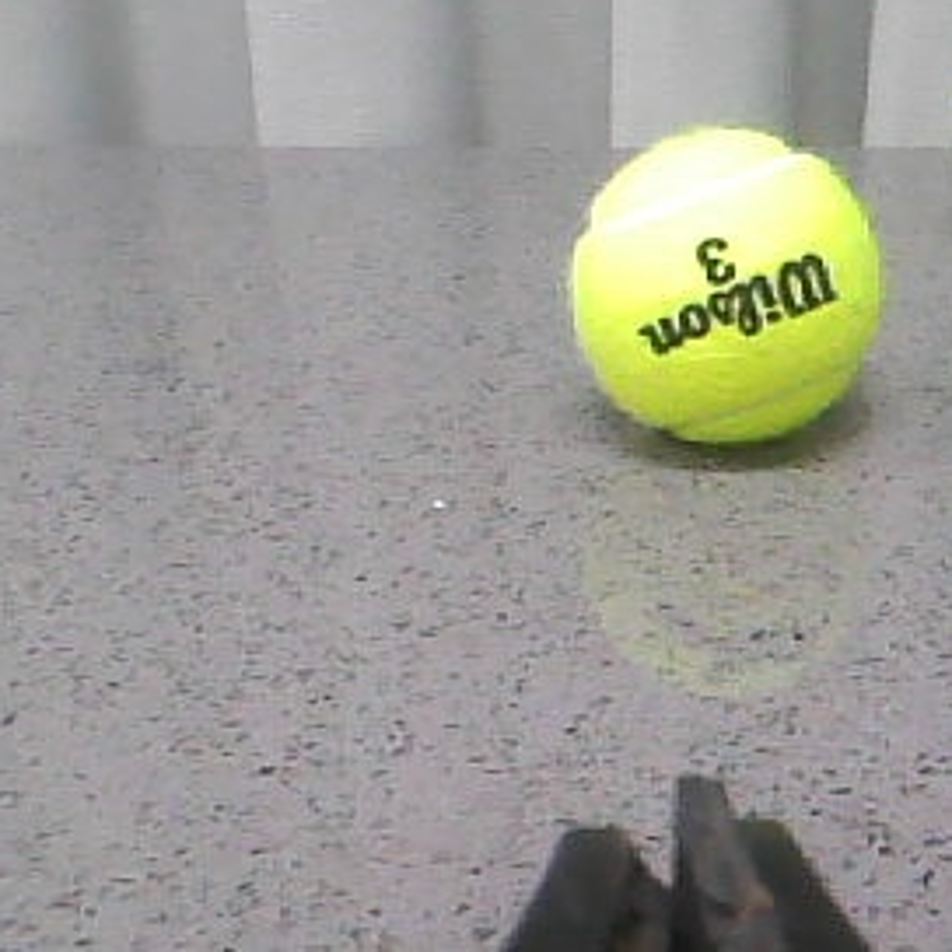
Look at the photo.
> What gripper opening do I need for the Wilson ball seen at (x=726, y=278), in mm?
68
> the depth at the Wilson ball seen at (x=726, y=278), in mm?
358
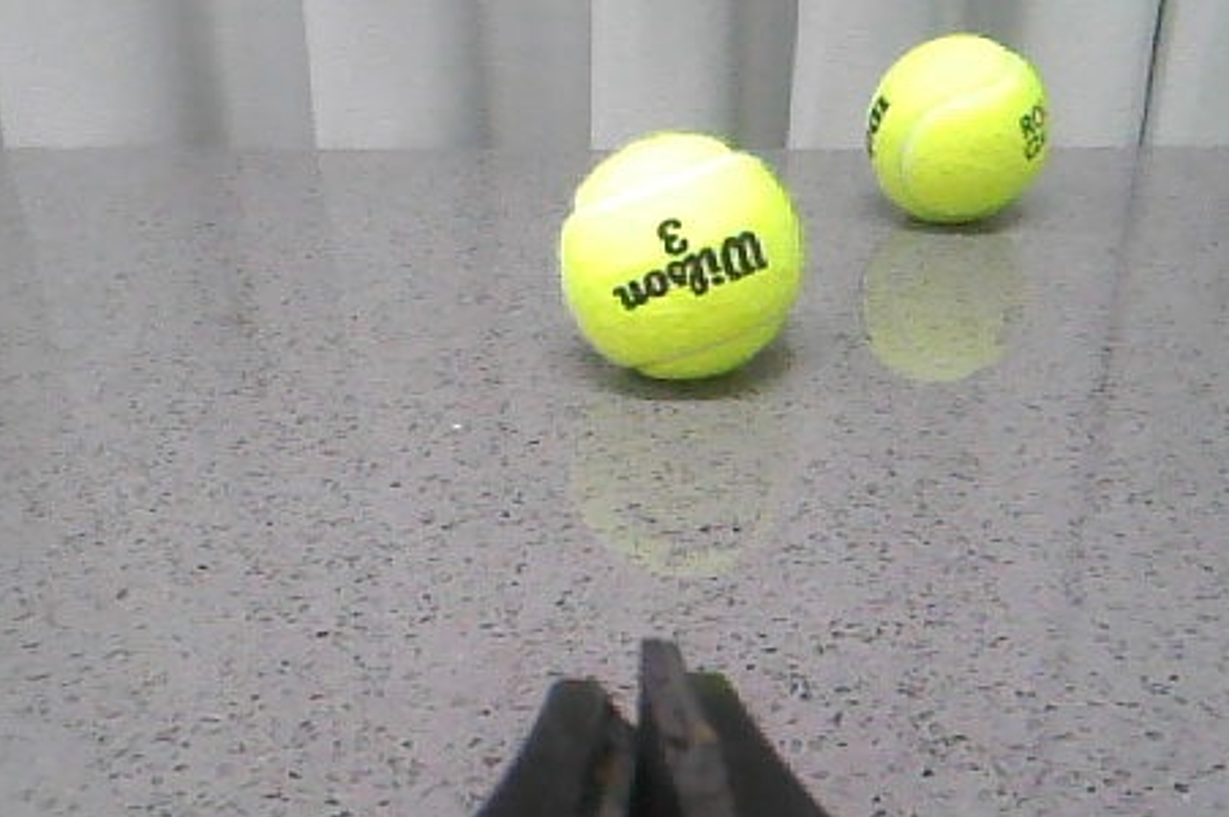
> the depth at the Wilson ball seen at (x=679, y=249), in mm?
357
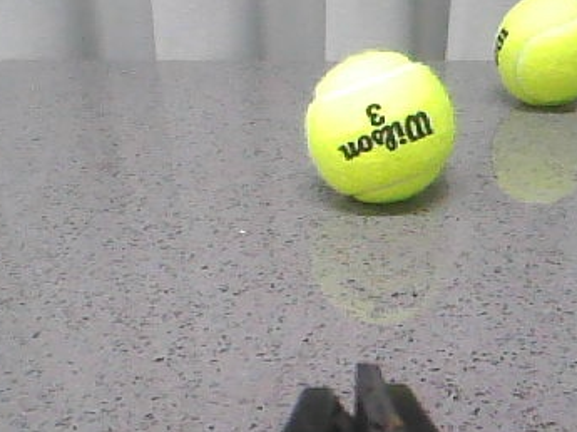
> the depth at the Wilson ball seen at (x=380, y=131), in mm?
357
